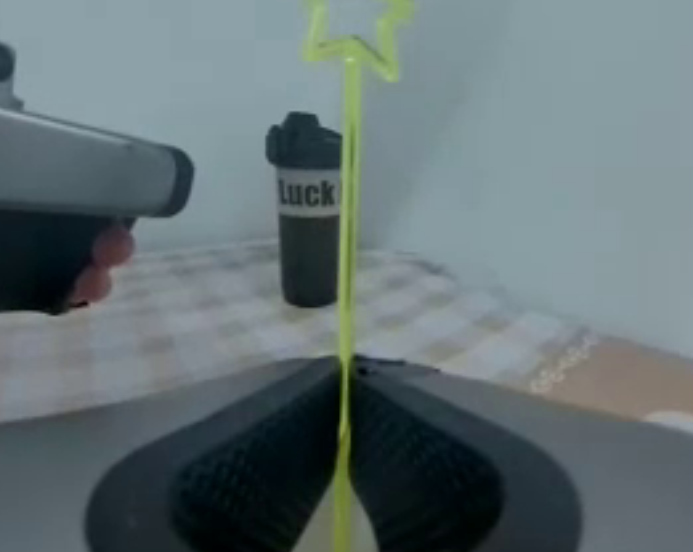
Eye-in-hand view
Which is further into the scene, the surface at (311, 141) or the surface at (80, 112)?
The surface at (80, 112)

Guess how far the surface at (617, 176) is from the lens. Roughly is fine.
Around 35cm

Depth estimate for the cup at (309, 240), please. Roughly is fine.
Around 44cm

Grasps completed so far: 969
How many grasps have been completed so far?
969 grasps.

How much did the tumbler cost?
Can't tell from the photo.

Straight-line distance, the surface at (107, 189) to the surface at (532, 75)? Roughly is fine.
Around 45cm

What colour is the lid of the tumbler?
The tumbler's lid is black.

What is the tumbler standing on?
A checked tablecloth.

